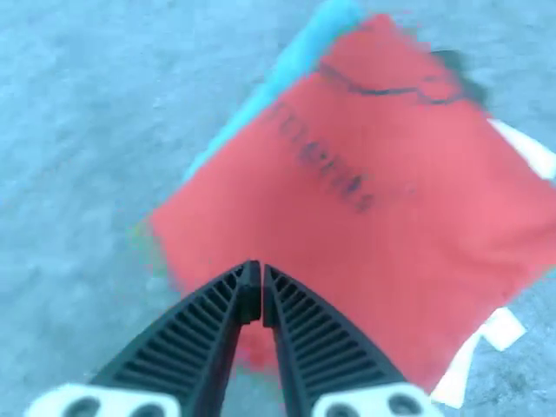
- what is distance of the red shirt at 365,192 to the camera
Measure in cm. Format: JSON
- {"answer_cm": 22.3}
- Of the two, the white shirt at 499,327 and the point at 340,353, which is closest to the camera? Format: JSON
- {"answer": "point at 340,353"}
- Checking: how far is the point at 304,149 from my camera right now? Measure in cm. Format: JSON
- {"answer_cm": 22.7}
